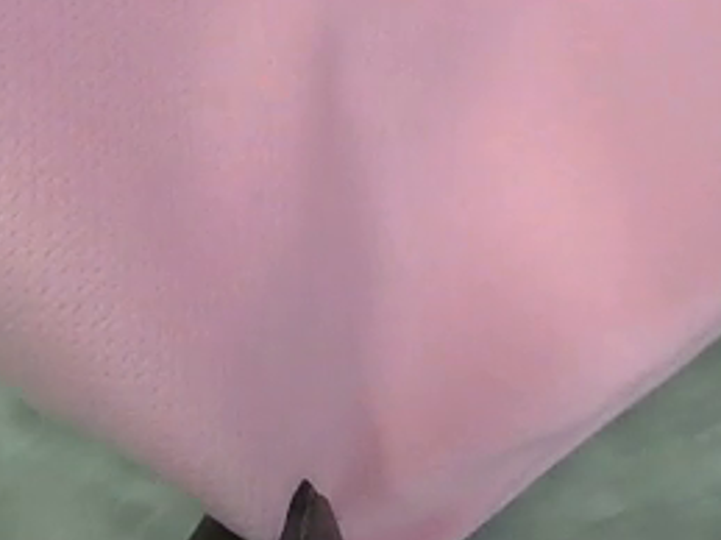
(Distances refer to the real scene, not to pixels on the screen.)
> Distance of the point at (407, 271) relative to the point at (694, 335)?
That's roughly 5.2 centimeters.
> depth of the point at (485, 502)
I'd estimate 18.5 centimeters.
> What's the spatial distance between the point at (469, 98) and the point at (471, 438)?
Somewhere around 5.2 centimeters.
